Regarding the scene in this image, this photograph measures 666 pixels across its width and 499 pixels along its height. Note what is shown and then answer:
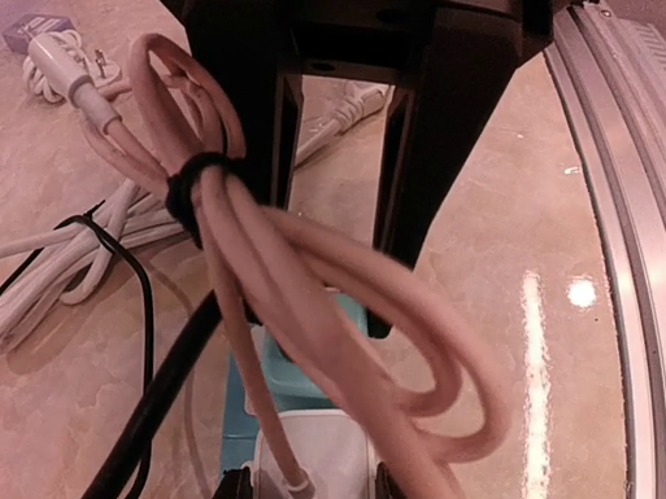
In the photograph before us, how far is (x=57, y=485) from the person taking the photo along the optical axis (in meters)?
0.160

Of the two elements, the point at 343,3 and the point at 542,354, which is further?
the point at 542,354

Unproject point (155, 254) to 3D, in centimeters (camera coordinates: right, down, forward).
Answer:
(-9.3, 0.2, 22.8)

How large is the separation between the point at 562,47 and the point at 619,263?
0.662 feet

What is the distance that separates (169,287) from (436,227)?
13.4 cm

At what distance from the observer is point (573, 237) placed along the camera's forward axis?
205 millimetres

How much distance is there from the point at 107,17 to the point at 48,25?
7.4cm

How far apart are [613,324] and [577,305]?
0.065 feet

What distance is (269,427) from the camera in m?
0.078

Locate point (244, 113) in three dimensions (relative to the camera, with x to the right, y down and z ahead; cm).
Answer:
(-1.9, -3.0, 9.6)

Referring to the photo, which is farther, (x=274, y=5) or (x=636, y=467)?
(x=636, y=467)

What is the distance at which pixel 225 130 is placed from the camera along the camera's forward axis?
93 mm

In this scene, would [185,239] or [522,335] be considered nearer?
[522,335]

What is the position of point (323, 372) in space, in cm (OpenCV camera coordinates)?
(-0.1, 1.6, 5.9)

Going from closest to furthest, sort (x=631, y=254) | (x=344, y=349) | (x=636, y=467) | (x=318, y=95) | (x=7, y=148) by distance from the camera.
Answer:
(x=344, y=349)
(x=636, y=467)
(x=631, y=254)
(x=318, y=95)
(x=7, y=148)

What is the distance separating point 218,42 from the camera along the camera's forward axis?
0.089 m

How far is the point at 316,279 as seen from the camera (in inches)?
2.40

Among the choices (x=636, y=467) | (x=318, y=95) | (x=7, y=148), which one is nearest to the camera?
(x=636, y=467)

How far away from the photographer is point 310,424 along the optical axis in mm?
95

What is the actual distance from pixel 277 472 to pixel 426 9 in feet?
0.329

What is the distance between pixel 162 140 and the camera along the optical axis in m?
0.080

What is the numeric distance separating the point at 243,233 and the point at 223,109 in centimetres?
3.8

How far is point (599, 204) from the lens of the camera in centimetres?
21.5
